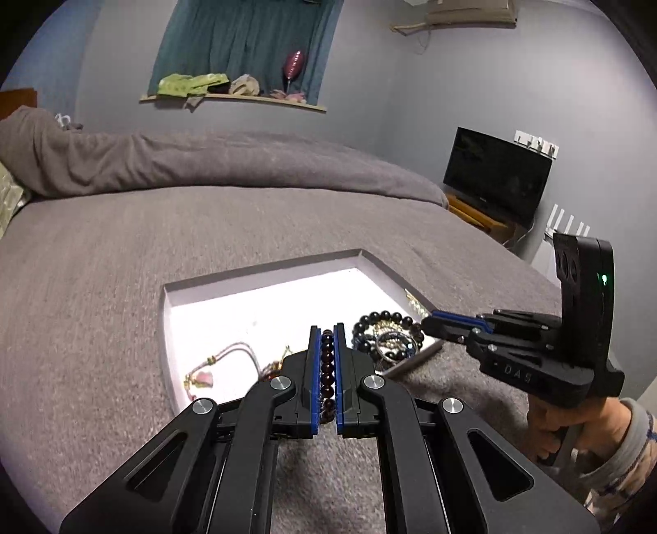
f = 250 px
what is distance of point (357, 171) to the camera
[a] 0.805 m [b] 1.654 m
a
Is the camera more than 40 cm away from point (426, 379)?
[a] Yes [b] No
b
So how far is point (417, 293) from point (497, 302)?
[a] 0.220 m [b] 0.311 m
a
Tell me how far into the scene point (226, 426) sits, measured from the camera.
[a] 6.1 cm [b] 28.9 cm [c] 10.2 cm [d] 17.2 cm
a
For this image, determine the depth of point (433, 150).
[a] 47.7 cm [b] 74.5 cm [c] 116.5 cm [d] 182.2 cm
d
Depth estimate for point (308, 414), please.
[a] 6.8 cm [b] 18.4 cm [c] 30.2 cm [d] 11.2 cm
a
